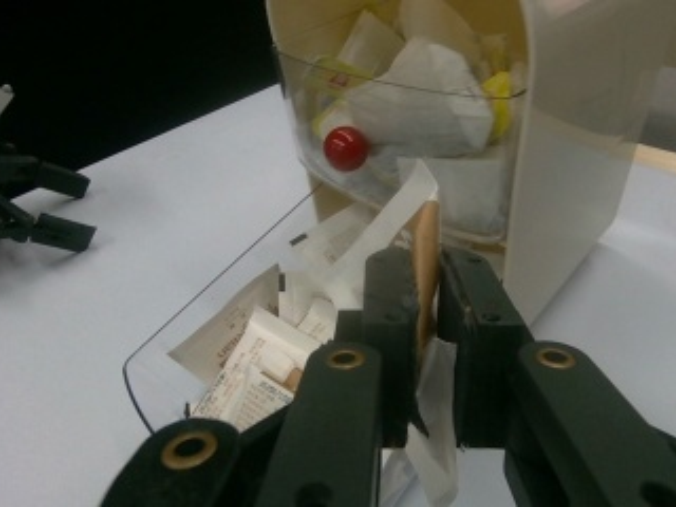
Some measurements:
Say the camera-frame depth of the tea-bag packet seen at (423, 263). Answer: 111 mm
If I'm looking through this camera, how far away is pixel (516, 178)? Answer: 152 mm
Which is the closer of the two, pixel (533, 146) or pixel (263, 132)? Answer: pixel (533, 146)
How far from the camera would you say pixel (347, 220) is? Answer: 257 mm
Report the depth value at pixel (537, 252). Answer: 198 mm
